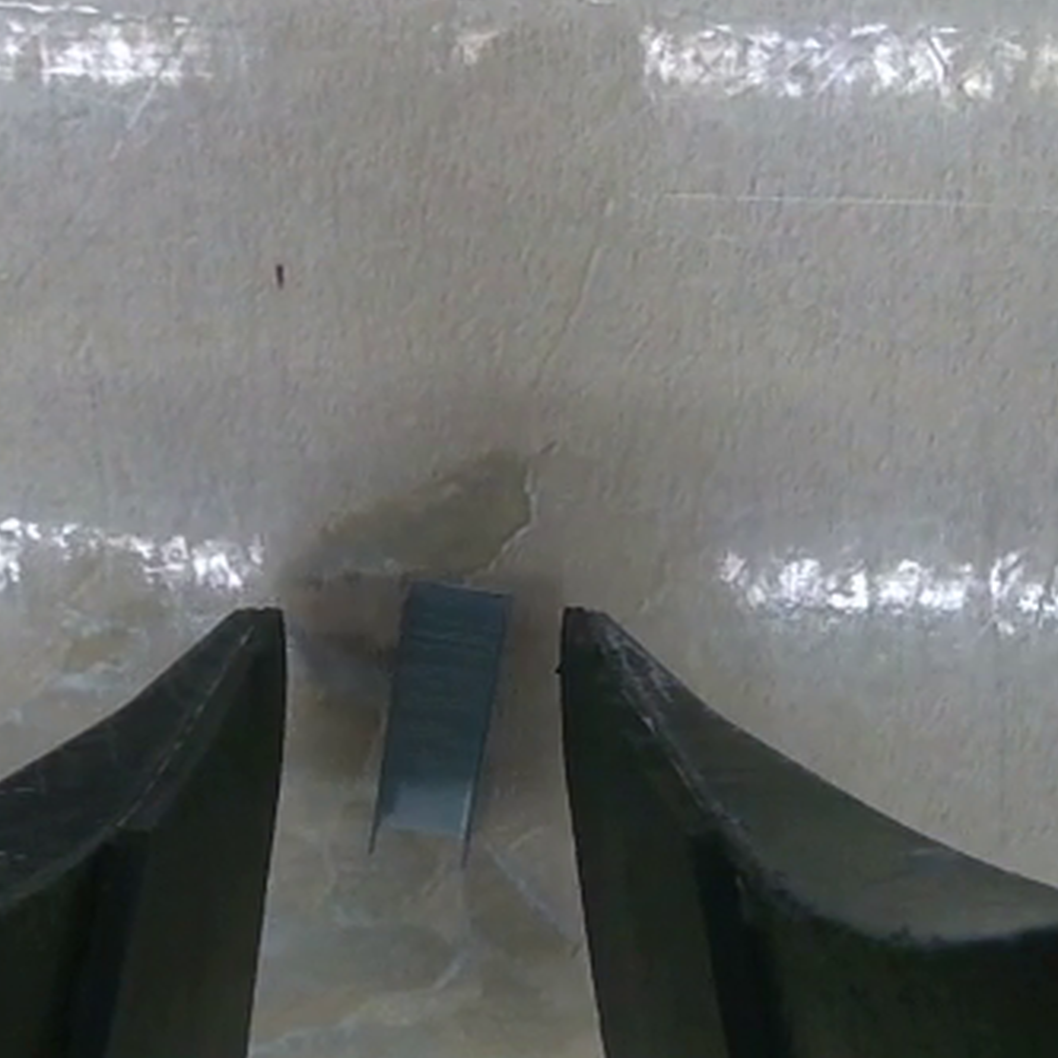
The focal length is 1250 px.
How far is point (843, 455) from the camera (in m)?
0.150
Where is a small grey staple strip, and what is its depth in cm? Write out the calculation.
Location: (440, 713)
Edge pixels: (387, 712), (491, 726)
Span in pixels = sqrt((491 - 387)^2 + (726 - 712)^2) = 105 px
Real span: about 1.3 cm
Distance from the camera = focal length * real span / span in pixels = 1250 * 1.3 / 105 = 15.5 cm
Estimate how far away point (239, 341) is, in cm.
15.1
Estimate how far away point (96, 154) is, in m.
0.146
